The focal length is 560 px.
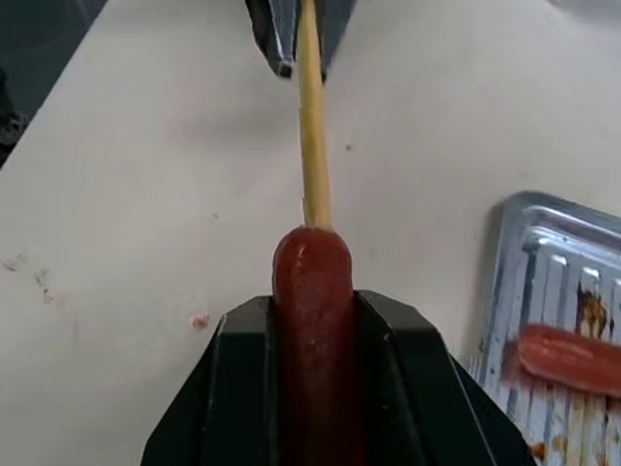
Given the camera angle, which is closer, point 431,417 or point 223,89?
point 431,417

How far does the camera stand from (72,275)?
0.589ft

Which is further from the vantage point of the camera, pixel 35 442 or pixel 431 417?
pixel 35 442

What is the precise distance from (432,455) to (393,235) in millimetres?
149

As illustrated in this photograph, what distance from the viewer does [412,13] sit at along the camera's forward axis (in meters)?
0.270

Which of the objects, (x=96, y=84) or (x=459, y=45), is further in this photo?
(x=459, y=45)

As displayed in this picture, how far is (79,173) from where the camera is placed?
19.9 centimetres

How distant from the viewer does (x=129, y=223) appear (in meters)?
0.192

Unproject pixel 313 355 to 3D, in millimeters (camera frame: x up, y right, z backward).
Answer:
(-19, 0, -85)

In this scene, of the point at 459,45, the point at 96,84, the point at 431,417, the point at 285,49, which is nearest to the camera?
the point at 431,417

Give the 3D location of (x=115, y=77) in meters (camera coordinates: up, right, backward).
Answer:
(0.063, -0.079, -0.224)

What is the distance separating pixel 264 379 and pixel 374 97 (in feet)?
0.619

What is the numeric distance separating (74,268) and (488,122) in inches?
6.90

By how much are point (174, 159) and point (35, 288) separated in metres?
0.068

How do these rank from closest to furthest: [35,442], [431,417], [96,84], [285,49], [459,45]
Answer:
1. [431,417]
2. [285,49]
3. [35,442]
4. [96,84]
5. [459,45]

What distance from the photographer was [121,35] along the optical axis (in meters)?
0.237

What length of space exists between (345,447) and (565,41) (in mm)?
263

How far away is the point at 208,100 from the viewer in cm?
22.5

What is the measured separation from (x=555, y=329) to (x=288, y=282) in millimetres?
122

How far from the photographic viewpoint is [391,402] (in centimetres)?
7.0

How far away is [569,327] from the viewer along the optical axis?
0.190 m

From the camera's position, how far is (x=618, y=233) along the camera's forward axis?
0.685 ft

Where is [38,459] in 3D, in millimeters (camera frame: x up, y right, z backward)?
(-64, -77, -149)
